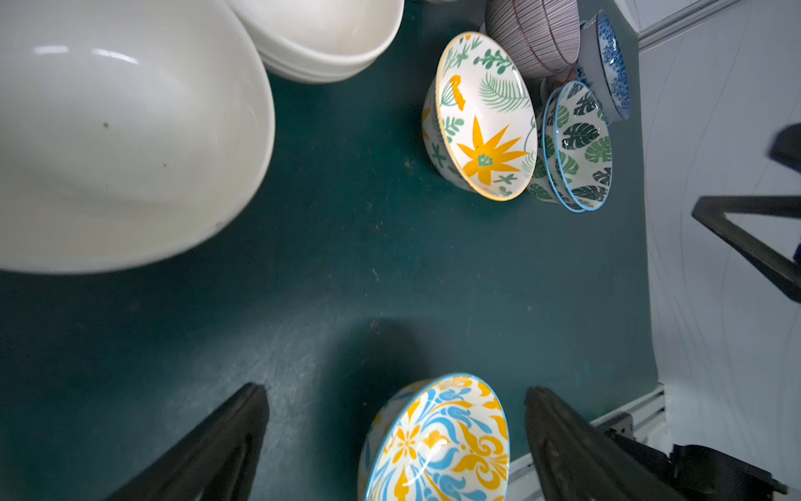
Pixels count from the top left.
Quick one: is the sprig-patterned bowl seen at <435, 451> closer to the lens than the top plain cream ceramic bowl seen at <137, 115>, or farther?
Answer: farther
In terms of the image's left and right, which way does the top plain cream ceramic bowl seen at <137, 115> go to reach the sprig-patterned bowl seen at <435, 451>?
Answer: right
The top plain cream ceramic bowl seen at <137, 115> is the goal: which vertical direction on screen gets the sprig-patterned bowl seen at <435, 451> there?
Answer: up
